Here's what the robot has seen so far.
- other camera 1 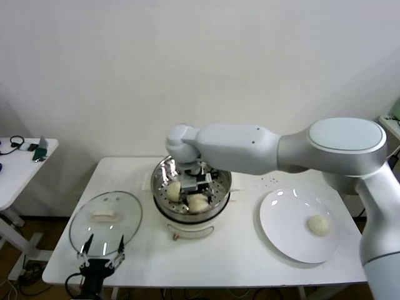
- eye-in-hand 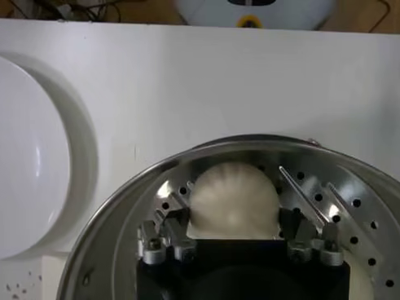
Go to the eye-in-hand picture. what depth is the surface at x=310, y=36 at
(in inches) 14.1
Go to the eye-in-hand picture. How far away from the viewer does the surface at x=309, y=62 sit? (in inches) 14.2
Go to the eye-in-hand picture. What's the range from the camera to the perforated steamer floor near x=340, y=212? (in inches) 9.0
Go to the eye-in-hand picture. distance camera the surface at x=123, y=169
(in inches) 16.5
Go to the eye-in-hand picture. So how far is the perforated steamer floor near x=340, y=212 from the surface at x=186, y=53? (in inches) 11.5
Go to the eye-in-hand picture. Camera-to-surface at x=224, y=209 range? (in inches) 8.6
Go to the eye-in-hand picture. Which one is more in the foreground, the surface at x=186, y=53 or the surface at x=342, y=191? surface at x=342, y=191
